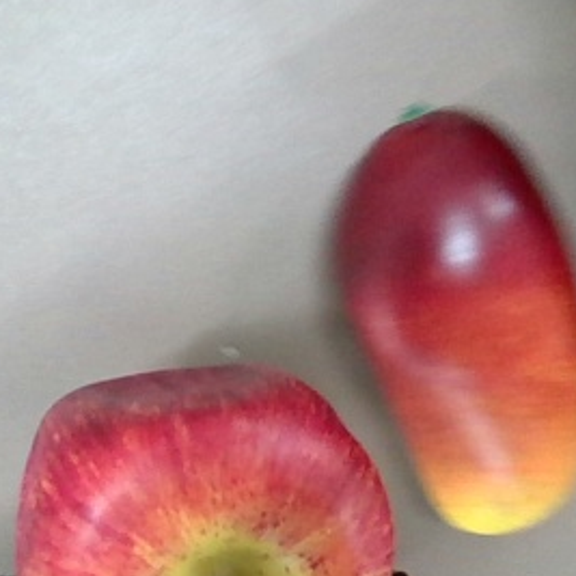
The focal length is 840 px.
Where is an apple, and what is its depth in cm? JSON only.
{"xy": [203, 529], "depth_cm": 13.4}
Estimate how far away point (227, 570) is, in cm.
13.6
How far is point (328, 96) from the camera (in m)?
0.252
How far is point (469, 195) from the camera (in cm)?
21.1
